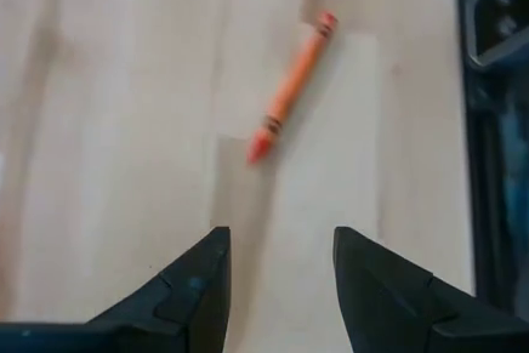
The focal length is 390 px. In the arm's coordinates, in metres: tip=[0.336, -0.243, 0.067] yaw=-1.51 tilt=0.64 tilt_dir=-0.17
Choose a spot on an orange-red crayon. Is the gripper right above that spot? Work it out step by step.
Orange-red crayon: pixel (282, 103)
Spot straight below the gripper: (247, 264)
Error right in the image ≈ 0.016 m
Error up in the image ≈ 0.076 m
Image right, in the arm's axes = (cos(yaw), sin(yaw)) = (cos(-1.51), sin(-1.51)) = (0.061, -0.998)
Image up, in the arm's axes = (-sin(yaw), cos(yaw)) = (0.998, 0.061)
Move = error right * image right + error up * image up = 0.016 * (0.061, -0.998) + 0.076 * (0.998, 0.061) = (0.077, -0.011) m
New position = tip + move = (0.336, -0.243) + (0.077, -0.011) = (0.413, -0.254) m
Distance to move = sqrt(0.077^2 + (-0.011)^2) = 0.078 m
Lined up (within 0.02 m)? 0.078 >= 0.02, so no
